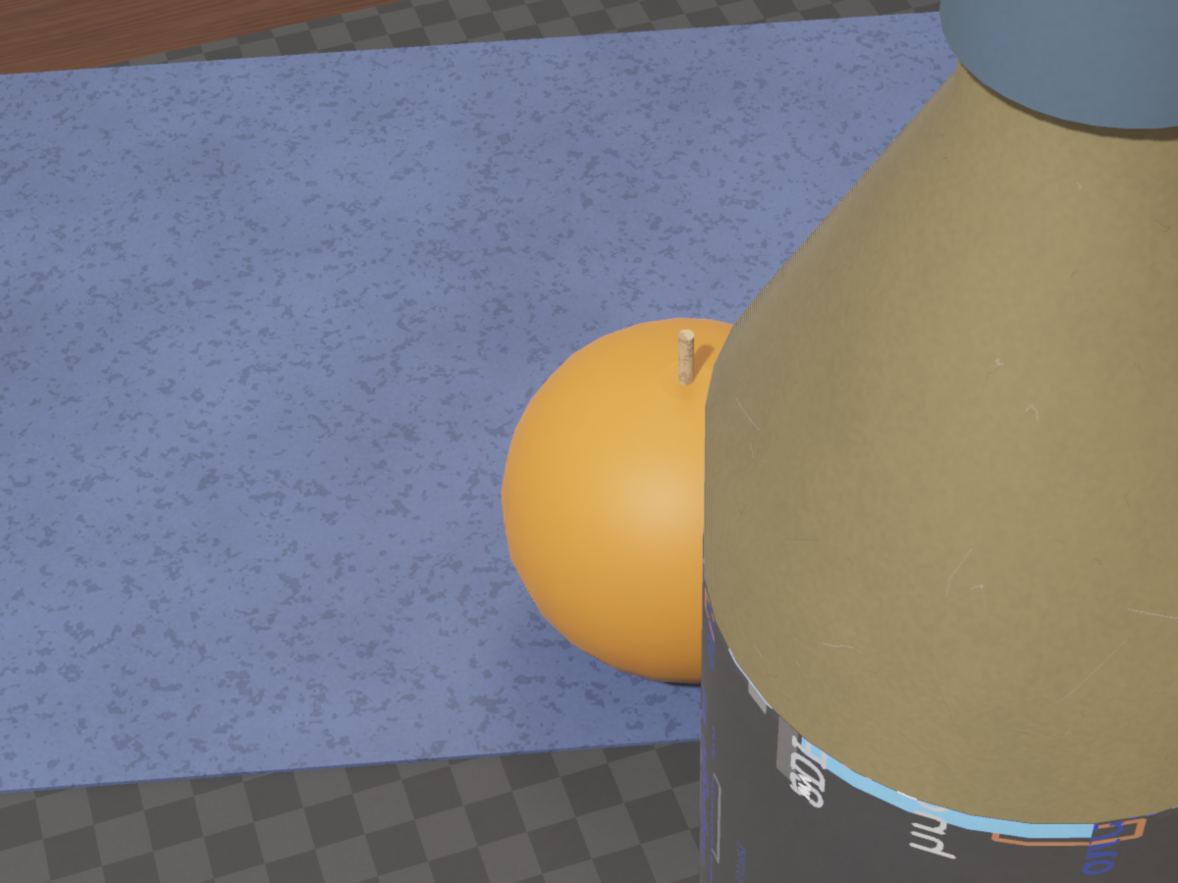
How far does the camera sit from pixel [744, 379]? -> 8.6 in.
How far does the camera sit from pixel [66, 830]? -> 14.4 in.
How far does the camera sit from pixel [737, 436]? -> 8.5 in.
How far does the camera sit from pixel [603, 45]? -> 20.0 in.
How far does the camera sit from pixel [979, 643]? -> 7.8 in.
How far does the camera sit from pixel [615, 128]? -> 19.2 in.
